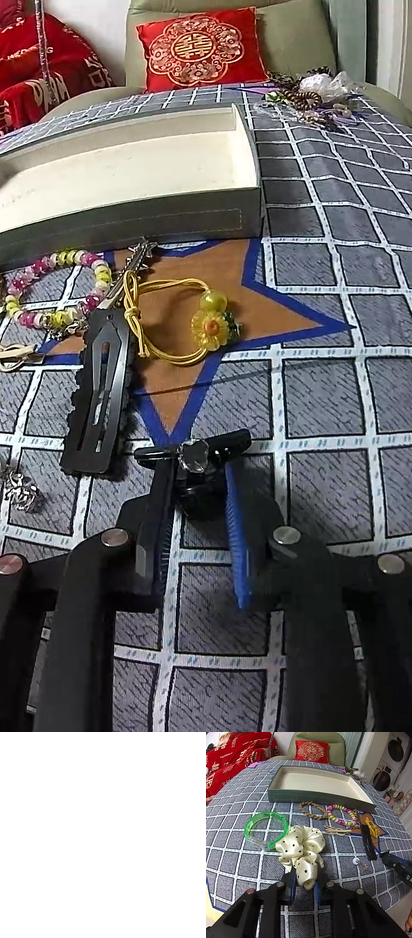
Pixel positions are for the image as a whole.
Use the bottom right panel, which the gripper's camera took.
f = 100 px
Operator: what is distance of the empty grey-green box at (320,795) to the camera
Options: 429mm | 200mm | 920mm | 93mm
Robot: 200mm
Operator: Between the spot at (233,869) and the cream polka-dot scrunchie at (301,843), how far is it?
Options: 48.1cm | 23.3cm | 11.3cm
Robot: 11.3cm
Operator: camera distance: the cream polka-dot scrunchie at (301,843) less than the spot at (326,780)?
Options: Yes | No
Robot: Yes
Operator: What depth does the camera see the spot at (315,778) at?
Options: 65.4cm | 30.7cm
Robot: 30.7cm
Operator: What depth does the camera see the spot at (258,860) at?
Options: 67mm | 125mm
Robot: 125mm
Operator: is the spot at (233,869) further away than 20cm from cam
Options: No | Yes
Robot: No
